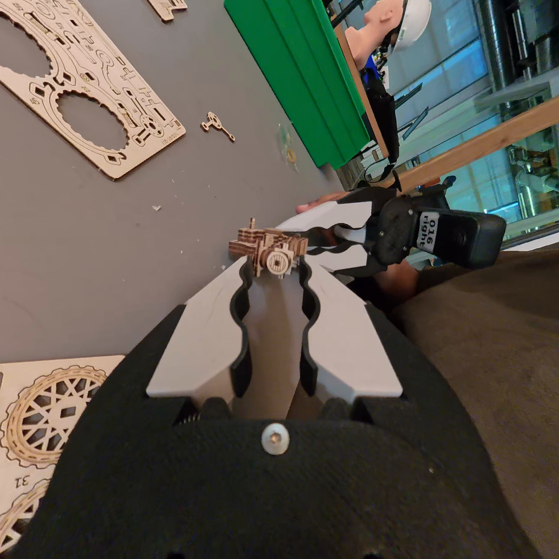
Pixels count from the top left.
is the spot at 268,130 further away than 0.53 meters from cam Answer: no
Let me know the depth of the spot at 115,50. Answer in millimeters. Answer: 159 millimeters
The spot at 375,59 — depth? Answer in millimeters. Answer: 1910 millimeters
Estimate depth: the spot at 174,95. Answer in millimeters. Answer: 197 millimeters
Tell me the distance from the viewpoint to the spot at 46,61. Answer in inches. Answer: 4.9 inches
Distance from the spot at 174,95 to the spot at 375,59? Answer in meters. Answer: 2.524 meters
